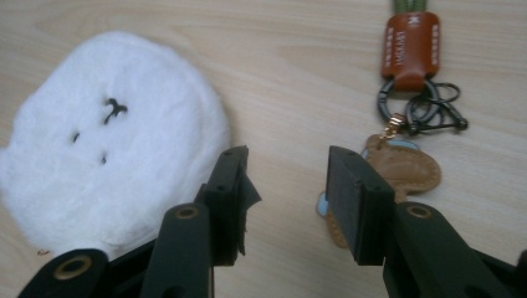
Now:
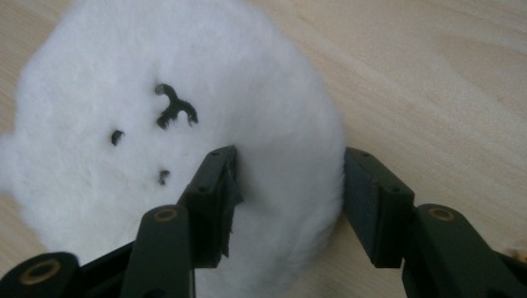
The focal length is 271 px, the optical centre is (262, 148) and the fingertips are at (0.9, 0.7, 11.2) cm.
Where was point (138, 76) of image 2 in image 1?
[93, 95]
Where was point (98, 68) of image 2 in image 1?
[69, 95]
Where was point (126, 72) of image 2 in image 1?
[86, 94]
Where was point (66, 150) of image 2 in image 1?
[40, 148]
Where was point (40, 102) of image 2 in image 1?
[28, 120]
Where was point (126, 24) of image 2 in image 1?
[88, 66]
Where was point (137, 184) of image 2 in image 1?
[86, 164]
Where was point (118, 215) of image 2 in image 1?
[70, 186]
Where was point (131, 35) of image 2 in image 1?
[91, 72]
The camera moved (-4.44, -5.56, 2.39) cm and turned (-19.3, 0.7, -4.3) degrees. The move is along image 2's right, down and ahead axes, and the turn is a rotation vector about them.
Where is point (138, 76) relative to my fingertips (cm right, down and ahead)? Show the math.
Match in image 1: (93, 95)
Lens distortion: small
With the camera's turn undone = (93, 95) rotated by (19.3, -0.7, 4.3) degrees = (72, -27)
Parallax in y = -27 - 76 = -103 px
Pixels from centre = -27 - 148 = -175 px
Depth = (focal length · move down - pixels from centre · move ahead) / parallax = (271 · (-5.56) - (-175) · 2.39) / (-103) = (-1506.76 - (-418.25)) / (-103) = -1088.51 / (-103) = 10.6 cm
Right of the camera = (x - centre x) · depth / focal length = (138 - 262) · 10.6 / 271 = -4.9 cm
Down from the camera = (y - centre y) · depth / focal length = (76 - 148) · 10.6 / 271 = -2.8 cm
Offset = (right, down, depth) - fingertips = (-4.9, -2.8, 10.6) - (0.9, 0.7, 11.2) = (-5.8, -3.5, -0.6) cm
Between the fingers? no
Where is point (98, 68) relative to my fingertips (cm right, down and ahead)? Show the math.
Match in image 1: (69, 95)
Lens distortion: small
With the camera's turn undone = (69, 95) rotated by (19.3, -0.7, 4.3) degrees = (44, -30)
Parallax in y = -30 - 68 = -98 px
Pixels from centre = -30 - 148 = -178 px
Depth = (focal length · move down - pixels from centre · move ahead) / parallax = (271 · (-5.56) - (-178) · 2.39) / (-98) = (-1506.76 - (-425.42)) / (-98) = -1081.34 / (-98) = 11.0 cm
Right of the camera = (x - centre x) · depth / focal length = (98 - 262) · 11.0 / 271 = -6.7 cm
Down from the camera = (y - centre y) · depth / focal length = (68 - 148) · 11.0 / 271 = -3.2 cm
Offset = (right, down, depth) - fingertips = (-6.7, -3.2, 11.0) - (0.9, 0.7, 11.2) = (-7.6, -3.9, -0.2) cm
Between the fingers? no
